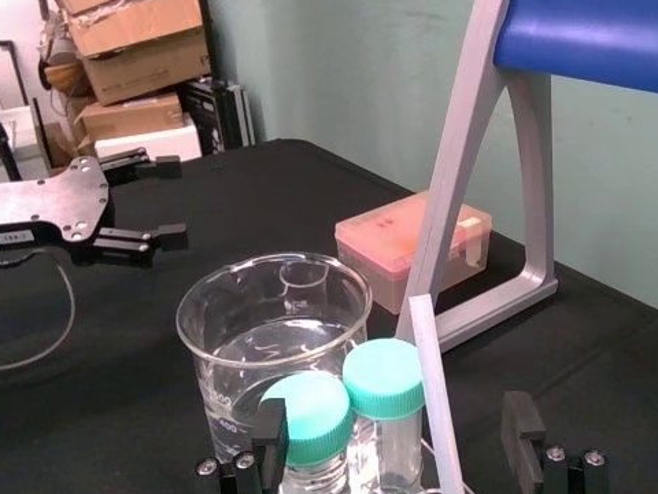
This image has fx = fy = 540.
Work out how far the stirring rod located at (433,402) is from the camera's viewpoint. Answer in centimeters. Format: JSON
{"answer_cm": 15.8}
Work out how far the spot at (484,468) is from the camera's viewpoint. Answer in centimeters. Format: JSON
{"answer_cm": 31.5}
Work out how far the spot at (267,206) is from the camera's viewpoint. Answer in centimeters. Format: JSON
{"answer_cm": 65.6}
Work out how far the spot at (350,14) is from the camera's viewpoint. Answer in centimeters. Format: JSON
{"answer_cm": 114.8}
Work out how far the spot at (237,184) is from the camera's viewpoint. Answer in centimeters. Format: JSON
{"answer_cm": 72.6}
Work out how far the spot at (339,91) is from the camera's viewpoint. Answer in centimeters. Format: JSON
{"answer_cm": 129.0}
